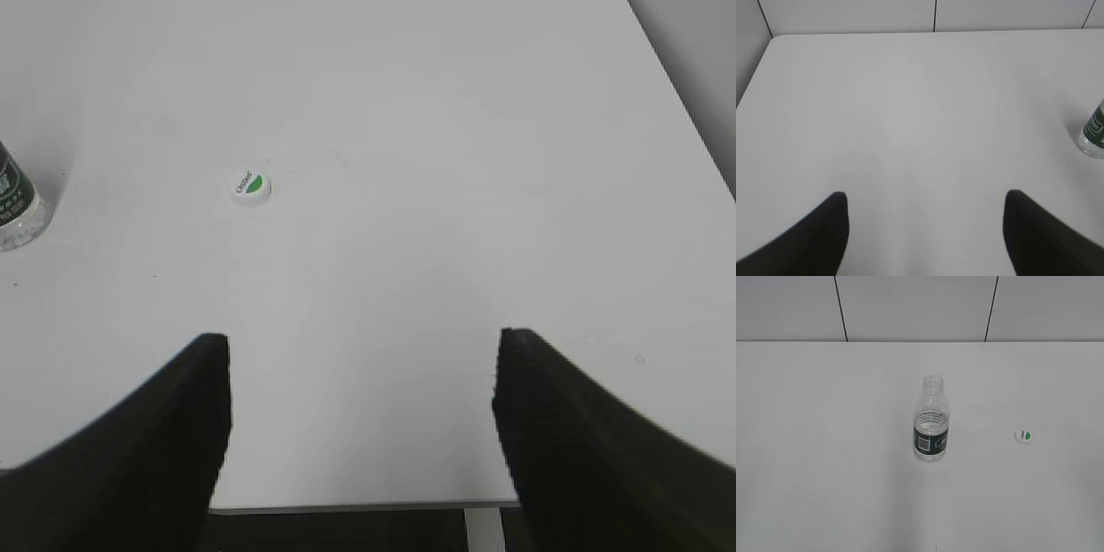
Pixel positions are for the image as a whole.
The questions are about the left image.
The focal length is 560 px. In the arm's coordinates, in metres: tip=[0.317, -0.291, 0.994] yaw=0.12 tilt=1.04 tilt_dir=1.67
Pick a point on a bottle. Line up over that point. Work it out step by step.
Bottle: at (15, 208)
Where the gripper would land: (340, 545)
Offset right in the picture: about -0.238 m
Offset up in the picture: about 0.220 m
Picture right, in the arm's axes = (cos(yaw), sin(yaw)) = (cos(0.12), sin(0.12)) = (0.993, 0.120)
Picture up, in the arm's axes = (-sin(yaw), cos(yaw)) = (-0.120, 0.993)
Move = offset right * picture right + offset up * picture up = -0.238 * (0.993, 0.120) + 0.220 * (-0.120, 0.993) = (-0.263, 0.190) m
Goal = tip + move = (0.317, -0.291) + (-0.263, 0.190) = (0.054, -0.101) m
Length of the move = sqrt((-0.263)^2 + 0.190^2) = 0.324 m
Lined up before the move (within 0.02 m)? 0.324 >= 0.02, so no
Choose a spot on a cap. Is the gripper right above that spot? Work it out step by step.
Cap: at (252, 185)
Where the gripper would land: (340, 545)
Offset right in the picture: about -0.075 m
Offset up in the picture: about 0.262 m
Picture right, in the arm's axes = (cos(yaw), sin(yaw)) = (cos(0.12), sin(0.12)) = (0.993, 0.120)
Picture up, in the arm's axes = (-sin(yaw), cos(yaw)) = (-0.120, 0.993)
Move = offset right * picture right + offset up * picture up = -0.075 * (0.993, 0.120) + 0.262 * (-0.120, 0.993) = (-0.106, 0.251) m
Goal = tip + move = (0.317, -0.291) + (-0.106, 0.251) = (0.211, -0.040) m
Length of the move = sqrt((-0.106)^2 + 0.251^2) = 0.272 m
Lined up (within 0.02 m)? 0.272 >= 0.02, so no
